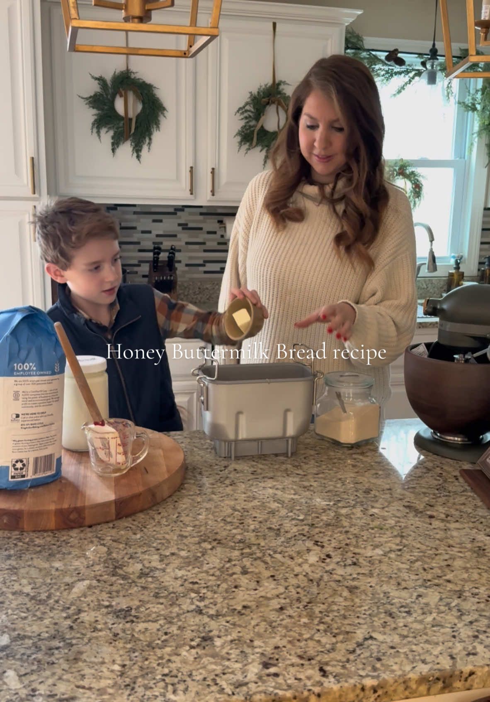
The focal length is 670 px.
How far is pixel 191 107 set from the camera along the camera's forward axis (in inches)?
114

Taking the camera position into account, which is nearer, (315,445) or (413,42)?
(315,445)

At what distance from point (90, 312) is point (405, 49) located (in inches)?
101

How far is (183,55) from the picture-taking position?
105 cm

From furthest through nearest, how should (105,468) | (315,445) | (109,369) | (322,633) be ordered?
(109,369) > (315,445) > (105,468) > (322,633)

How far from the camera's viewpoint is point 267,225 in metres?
1.86

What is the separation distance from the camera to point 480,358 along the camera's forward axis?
1.31 metres

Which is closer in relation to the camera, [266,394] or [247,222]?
[266,394]

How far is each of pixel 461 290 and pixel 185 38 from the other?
2.16m

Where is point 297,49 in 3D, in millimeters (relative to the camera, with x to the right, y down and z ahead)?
(228, -1315, 2938)

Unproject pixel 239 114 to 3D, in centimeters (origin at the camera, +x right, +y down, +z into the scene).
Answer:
(-2, -103, 294)

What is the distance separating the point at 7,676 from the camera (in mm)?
682

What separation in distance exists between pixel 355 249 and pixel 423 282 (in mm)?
1974

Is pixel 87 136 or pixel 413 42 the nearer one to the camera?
pixel 87 136

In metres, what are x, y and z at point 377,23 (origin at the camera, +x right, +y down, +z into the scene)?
(0.66, -1.62, 3.33)

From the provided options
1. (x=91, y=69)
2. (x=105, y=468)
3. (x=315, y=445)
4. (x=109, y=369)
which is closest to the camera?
(x=105, y=468)

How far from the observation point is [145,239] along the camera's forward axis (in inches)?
131

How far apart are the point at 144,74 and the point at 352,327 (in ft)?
5.96

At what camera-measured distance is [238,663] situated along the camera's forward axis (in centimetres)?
71

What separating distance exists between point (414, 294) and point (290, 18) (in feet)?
5.59

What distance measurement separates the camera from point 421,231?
12.2 feet

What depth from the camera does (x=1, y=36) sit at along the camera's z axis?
256 centimetres

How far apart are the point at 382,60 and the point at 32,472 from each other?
9.94 feet
